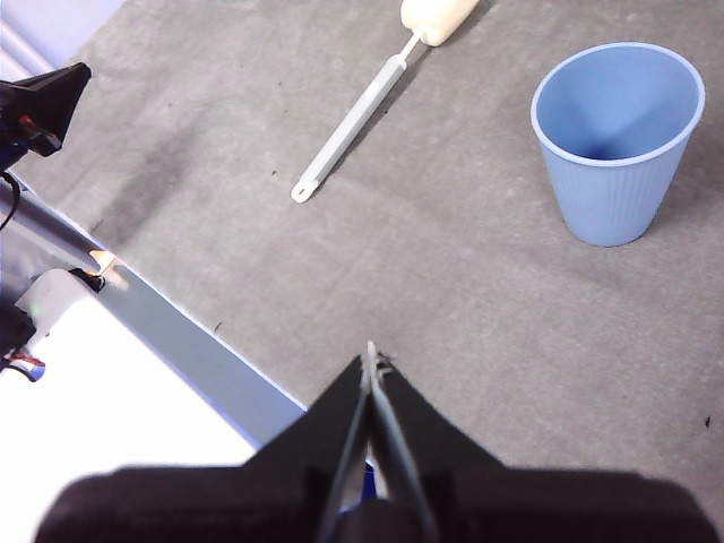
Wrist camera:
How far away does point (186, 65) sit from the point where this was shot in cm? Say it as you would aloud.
sixty-three centimetres
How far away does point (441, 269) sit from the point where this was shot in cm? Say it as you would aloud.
thirty-eight centimetres
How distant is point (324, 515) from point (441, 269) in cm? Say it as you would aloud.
thirty-two centimetres
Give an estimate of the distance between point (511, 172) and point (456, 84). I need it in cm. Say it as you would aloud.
twelve centimetres
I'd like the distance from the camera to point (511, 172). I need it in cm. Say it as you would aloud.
forty centimetres
